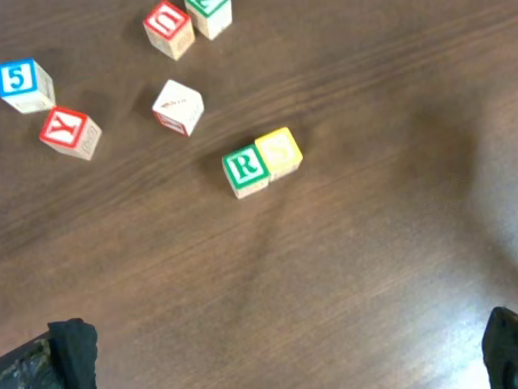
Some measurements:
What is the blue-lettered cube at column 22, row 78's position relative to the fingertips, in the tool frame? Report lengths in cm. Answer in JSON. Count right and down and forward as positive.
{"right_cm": -21, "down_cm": -3, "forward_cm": 24}
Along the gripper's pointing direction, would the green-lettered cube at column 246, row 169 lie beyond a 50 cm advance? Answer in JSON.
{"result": false}
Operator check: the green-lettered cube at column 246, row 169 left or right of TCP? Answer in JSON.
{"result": "left"}
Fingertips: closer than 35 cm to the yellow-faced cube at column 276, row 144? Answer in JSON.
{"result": true}
